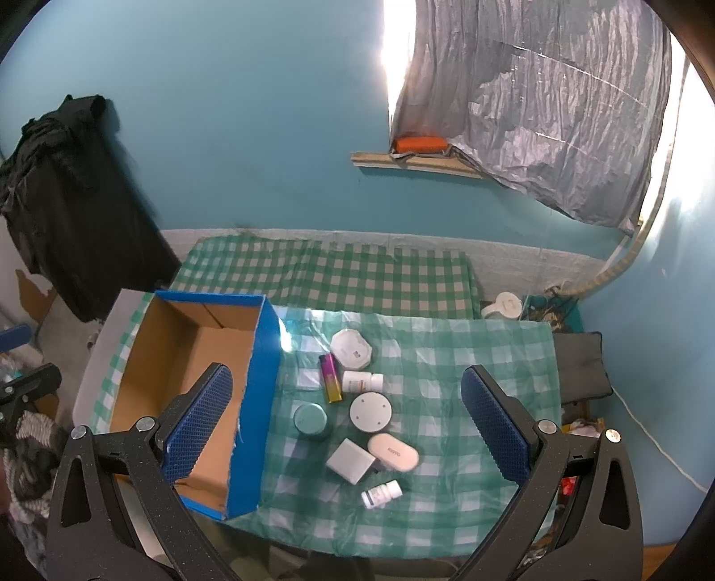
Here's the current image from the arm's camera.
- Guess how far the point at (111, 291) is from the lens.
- I'd estimate 91.9cm.
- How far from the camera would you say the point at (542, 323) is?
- I'd estimate 41.9cm.
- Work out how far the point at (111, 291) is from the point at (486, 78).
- Looks like 160.9cm.
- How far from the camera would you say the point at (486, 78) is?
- It's about 51.2cm away.
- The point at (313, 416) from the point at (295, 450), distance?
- About 8.6cm.
